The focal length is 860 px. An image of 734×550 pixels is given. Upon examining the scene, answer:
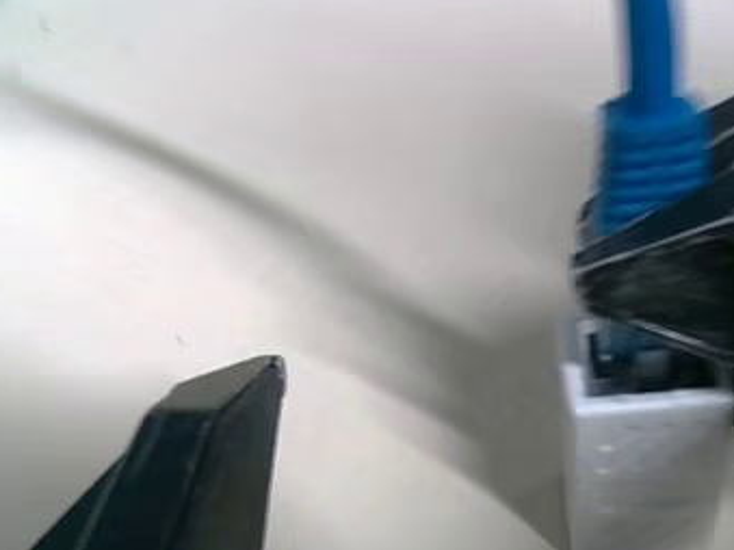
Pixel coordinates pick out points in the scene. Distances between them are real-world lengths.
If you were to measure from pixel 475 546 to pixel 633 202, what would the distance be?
53 mm

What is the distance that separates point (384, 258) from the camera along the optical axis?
6.07 inches

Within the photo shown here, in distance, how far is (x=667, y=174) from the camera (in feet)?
0.268

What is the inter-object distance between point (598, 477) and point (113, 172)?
4.49 inches

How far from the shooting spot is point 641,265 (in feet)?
0.271

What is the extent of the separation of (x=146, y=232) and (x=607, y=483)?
0.096 m

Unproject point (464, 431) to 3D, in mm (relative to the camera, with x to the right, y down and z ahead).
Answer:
(14, 23, 125)

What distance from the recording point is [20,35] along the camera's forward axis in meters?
0.207

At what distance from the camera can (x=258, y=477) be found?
8.7 centimetres

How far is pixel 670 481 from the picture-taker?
0.324 ft

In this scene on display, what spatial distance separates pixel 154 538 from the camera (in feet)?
0.215

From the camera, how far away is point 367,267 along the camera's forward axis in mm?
152

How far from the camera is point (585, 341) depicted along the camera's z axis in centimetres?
9.6

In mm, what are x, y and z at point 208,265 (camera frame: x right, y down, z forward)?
(-27, -1, 152)

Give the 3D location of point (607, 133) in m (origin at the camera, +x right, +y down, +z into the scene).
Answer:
(0.023, -0.014, 0.083)
